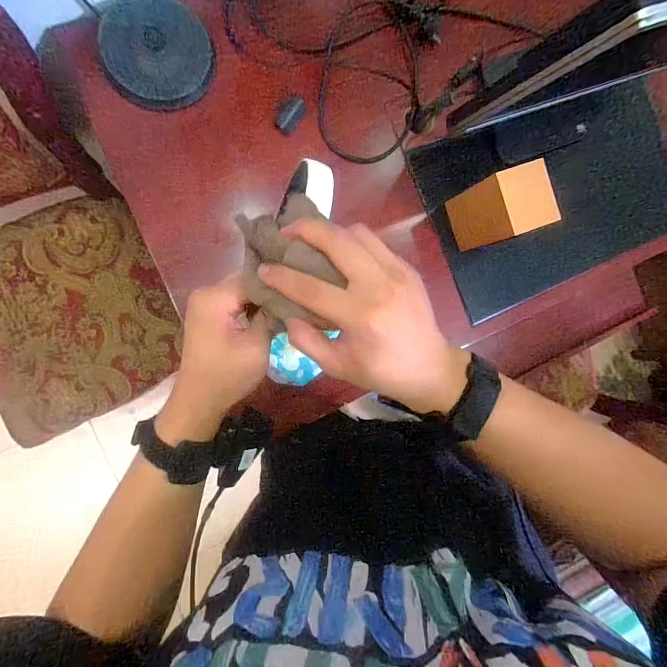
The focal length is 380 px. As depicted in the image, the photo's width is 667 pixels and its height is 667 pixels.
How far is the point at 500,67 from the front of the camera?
24.38 inches

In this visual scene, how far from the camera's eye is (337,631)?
0.719 ft

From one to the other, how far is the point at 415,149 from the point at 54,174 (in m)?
0.644

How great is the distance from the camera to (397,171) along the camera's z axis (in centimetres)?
63.6

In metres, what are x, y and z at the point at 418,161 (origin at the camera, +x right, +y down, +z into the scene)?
(0.141, -0.289, 0.628)

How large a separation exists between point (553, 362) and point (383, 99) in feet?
2.332

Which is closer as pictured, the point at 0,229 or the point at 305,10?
the point at 305,10

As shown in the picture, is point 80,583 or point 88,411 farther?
point 88,411

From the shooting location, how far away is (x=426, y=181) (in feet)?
2.090

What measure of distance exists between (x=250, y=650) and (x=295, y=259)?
221 millimetres

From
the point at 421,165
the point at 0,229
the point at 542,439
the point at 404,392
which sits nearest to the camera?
the point at 404,392

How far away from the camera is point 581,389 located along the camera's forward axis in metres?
1.012

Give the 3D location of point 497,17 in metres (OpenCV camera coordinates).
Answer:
(0.256, -0.498, 0.586)

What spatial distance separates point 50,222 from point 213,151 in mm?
445

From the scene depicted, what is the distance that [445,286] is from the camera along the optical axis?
66.8 cm

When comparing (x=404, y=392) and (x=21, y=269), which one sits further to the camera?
(x=21, y=269)

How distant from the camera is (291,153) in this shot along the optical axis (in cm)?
59.4

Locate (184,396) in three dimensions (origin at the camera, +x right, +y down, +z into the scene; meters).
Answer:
(-0.112, 0.045, 0.285)

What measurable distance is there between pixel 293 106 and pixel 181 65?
17.3 centimetres

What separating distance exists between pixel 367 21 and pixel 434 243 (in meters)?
0.367

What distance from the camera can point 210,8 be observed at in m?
0.540

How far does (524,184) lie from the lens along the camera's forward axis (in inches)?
20.35

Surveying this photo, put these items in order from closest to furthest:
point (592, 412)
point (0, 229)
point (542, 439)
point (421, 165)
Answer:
point (542, 439) < point (421, 165) < point (0, 229) < point (592, 412)
